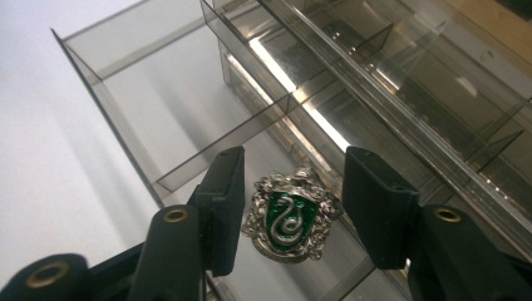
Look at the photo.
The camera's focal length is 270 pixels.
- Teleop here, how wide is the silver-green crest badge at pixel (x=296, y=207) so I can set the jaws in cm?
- 2.9 cm
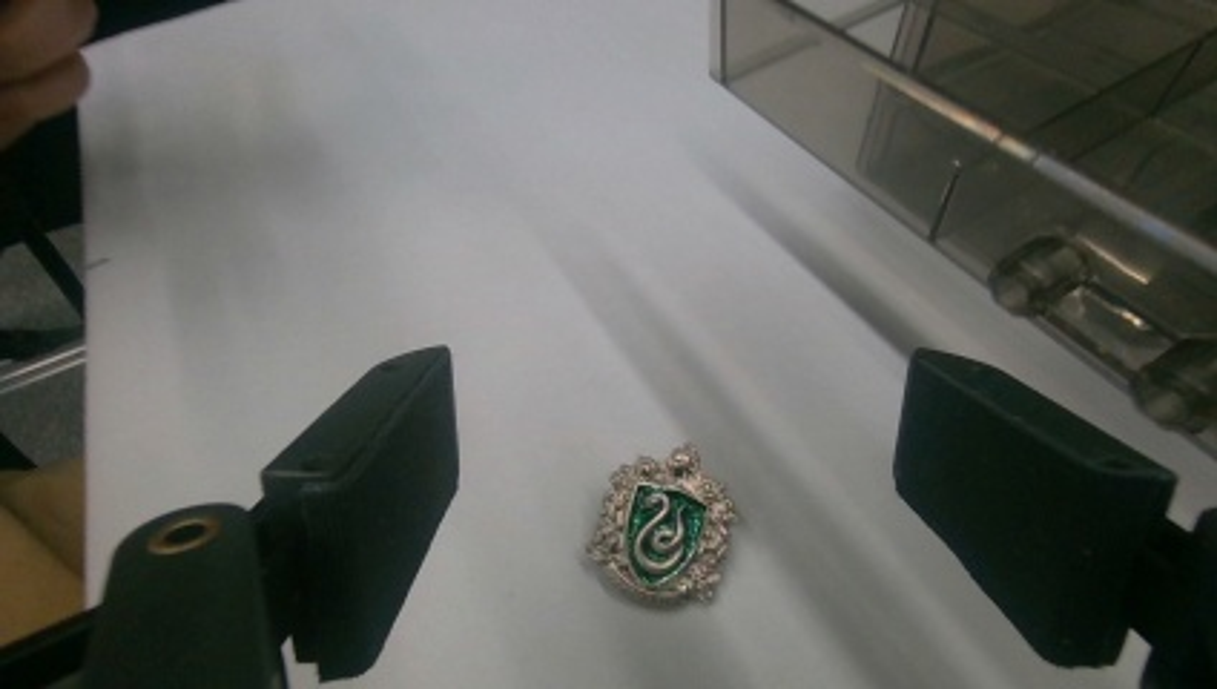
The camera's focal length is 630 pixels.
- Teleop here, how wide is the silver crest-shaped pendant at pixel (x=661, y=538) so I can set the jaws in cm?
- 3.2 cm
